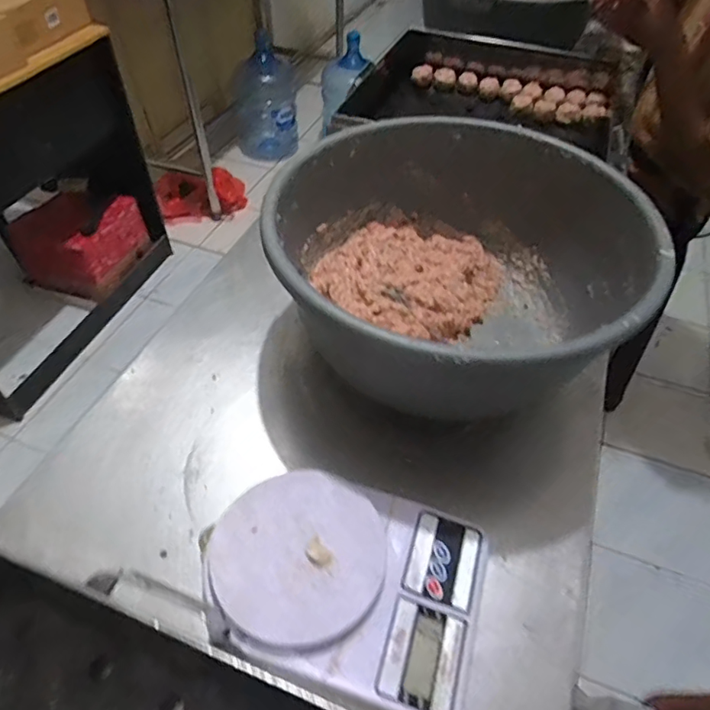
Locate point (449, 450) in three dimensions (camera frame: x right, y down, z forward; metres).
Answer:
(0.092, 0.094, 0.515)

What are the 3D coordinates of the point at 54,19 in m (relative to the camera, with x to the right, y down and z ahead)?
(-0.712, -0.795, 1.245)

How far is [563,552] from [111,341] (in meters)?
1.485

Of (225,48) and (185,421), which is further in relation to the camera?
(225,48)

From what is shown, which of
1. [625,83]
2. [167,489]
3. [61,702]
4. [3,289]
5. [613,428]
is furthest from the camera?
[3,289]

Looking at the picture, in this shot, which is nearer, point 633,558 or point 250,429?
point 250,429

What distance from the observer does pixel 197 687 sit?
0.370 m

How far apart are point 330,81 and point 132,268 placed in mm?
1051

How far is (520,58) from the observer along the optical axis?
936mm

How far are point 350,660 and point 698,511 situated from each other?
4.499 feet

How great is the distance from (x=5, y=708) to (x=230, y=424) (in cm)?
26.6

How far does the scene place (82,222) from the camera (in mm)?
1587

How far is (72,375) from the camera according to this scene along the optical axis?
1.535 metres

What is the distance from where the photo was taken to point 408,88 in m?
1.010

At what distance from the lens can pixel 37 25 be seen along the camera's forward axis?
1.189 m

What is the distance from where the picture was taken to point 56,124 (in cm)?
136.7

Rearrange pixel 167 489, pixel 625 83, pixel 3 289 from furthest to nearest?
pixel 3 289 > pixel 625 83 > pixel 167 489

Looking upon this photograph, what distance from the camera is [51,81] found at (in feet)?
4.296

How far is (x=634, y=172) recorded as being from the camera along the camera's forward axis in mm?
1081

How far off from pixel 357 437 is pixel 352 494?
0.333 ft

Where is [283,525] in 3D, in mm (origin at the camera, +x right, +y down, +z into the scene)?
(-58, 138, 425)

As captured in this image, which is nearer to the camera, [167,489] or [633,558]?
[167,489]

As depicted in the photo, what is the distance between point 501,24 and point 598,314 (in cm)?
62.6
